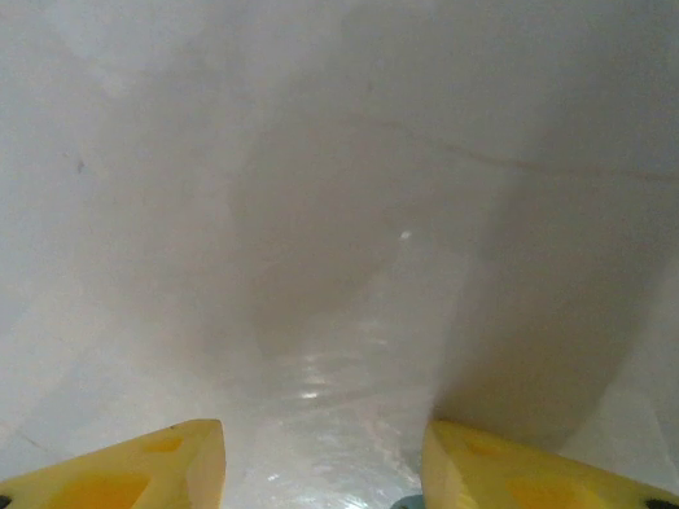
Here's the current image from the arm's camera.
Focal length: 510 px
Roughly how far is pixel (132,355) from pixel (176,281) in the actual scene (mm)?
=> 28 millimetres
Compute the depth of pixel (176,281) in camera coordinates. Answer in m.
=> 0.085 metres
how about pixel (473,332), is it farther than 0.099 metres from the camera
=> no
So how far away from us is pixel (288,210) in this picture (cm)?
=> 7.0 centimetres
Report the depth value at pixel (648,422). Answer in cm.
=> 7.7 centimetres
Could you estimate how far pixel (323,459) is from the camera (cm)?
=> 10.6 centimetres
